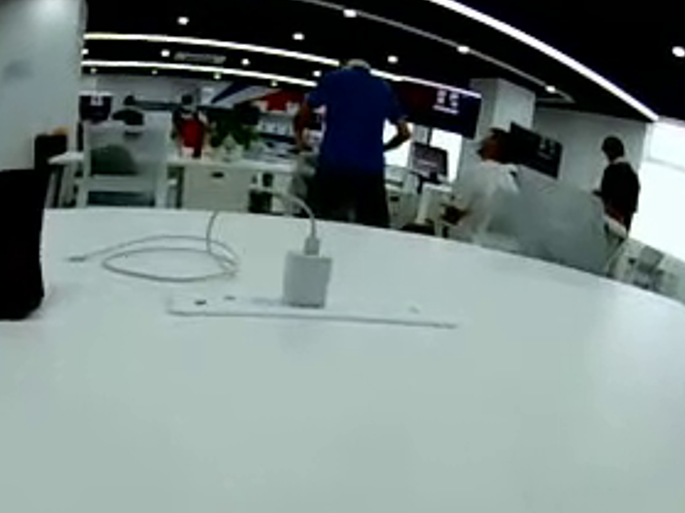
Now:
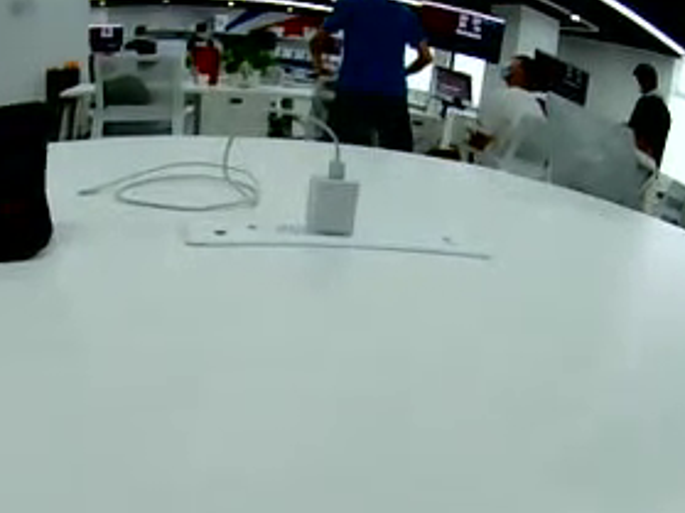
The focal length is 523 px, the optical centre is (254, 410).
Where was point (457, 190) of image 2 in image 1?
[430, 264]
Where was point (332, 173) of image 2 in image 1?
[307, 248]
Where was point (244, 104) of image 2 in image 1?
[225, 178]
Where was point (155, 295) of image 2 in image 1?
[140, 358]
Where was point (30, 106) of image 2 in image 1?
[20, 172]
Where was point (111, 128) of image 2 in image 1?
[96, 197]
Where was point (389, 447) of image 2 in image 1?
[356, 497]
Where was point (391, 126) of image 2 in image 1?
[367, 203]
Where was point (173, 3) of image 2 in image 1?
[161, 74]
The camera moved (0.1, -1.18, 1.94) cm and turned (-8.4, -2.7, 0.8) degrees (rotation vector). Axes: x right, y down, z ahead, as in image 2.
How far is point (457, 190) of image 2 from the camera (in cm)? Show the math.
Match in image 1: (430, 264)
Lens distortion: too large to triangulate
Depth ≈ 72.7 cm
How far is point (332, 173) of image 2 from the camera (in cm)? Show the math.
Match in image 1: (307, 248)
Lens distortion: too large to triangulate
Depth ≈ 42.6 cm
